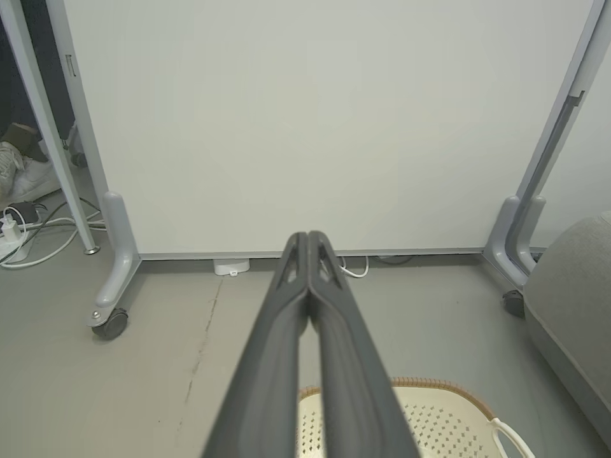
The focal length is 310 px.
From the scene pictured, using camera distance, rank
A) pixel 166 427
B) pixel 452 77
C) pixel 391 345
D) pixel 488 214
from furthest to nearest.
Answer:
1. pixel 488 214
2. pixel 391 345
3. pixel 452 77
4. pixel 166 427

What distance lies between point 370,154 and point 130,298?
655mm

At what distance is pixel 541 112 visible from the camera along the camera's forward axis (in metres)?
0.657

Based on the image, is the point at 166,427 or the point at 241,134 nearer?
the point at 166,427

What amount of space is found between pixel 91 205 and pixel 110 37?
0.632m

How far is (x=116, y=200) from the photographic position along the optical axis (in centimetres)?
68.6

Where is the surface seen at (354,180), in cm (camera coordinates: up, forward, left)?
(11.2, 71.0, -11.4)

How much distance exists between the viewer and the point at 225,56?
55.5 cm

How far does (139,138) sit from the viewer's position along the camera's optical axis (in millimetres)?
623

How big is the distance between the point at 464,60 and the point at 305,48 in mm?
316

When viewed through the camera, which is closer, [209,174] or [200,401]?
[200,401]

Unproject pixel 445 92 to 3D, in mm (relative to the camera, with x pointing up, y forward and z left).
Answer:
(281, 618, -289)

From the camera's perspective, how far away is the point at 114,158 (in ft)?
2.099

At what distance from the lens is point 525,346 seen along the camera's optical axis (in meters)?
0.679

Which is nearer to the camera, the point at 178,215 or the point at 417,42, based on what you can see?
the point at 417,42

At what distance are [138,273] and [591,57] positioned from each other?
1166 millimetres

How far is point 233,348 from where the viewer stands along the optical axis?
2.137 ft

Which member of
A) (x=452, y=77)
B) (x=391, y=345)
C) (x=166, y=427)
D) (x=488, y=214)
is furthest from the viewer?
(x=488, y=214)

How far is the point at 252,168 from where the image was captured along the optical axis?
67.6cm

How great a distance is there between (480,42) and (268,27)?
407 millimetres

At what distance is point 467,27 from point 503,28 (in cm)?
7.4

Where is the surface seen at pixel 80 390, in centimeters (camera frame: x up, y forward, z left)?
(-29.1, 56.5, 40.5)

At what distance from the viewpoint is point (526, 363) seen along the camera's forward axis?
64.4 cm
